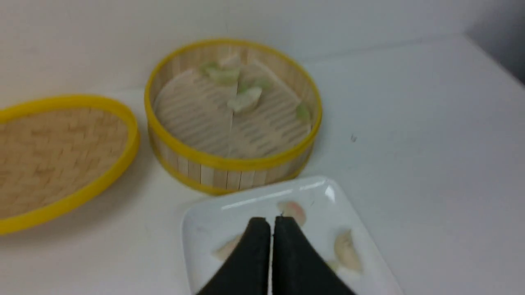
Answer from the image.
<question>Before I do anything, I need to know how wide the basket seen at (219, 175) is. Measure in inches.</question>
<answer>About 10.4 inches.</answer>
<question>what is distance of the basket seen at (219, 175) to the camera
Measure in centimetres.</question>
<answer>About 47.6 centimetres.</answer>
